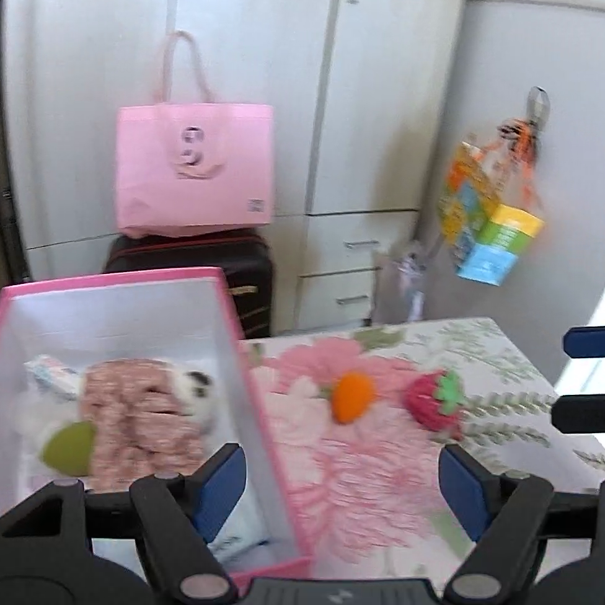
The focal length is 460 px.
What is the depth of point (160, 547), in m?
0.068
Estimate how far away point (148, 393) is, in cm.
30.0
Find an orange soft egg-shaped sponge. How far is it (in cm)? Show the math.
Location: (354, 391)
Edge pixels: (334, 418), (368, 375)
Span in pixels = √((368 − 334)² + (418 − 375)²) = 55 px
Physical span ≈ 5.1 cm
Depth = focal length × physical span / span in pixels = 460 × 5.1 / 55 = 42.7 cm
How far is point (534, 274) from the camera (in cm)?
90.1
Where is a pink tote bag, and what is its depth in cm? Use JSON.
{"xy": [193, 165], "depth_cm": 82.5}
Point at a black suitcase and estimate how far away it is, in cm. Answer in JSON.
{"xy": [240, 251], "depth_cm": 91.6}
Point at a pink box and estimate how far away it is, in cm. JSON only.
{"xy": [178, 316], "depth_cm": 41.8}
